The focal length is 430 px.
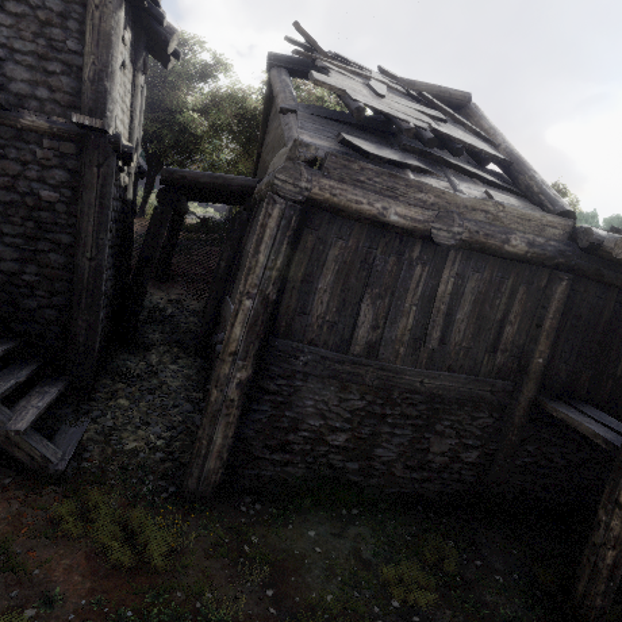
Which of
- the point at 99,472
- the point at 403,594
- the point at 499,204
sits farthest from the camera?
the point at 499,204

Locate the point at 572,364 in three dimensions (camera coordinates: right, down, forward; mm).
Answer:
(4619, 952, 7788)

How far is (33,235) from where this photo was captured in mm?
7534

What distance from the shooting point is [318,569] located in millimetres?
5654

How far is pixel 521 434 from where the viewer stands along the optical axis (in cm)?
768

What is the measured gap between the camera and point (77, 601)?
14.6ft

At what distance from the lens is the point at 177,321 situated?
1245 cm

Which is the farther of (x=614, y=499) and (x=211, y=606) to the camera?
(x=614, y=499)

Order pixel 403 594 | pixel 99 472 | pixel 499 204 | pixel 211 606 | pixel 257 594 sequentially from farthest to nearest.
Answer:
pixel 499 204
pixel 99 472
pixel 403 594
pixel 257 594
pixel 211 606

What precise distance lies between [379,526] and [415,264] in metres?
4.14

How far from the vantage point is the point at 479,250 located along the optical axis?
7.09 meters

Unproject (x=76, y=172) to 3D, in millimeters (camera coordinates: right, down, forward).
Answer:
(-4112, -2421, 7506)

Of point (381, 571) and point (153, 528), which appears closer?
point (153, 528)

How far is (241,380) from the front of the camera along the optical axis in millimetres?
6228

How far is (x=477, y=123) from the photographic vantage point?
1027 centimetres

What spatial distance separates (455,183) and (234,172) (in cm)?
1294

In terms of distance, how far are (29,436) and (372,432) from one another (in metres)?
5.18

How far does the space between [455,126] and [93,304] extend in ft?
26.7

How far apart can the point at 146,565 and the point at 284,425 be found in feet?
8.61

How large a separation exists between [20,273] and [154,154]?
17559 millimetres

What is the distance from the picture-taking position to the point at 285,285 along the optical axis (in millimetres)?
6518

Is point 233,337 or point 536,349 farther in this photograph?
point 536,349

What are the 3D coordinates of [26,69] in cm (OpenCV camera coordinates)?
(-472, -399, 712)
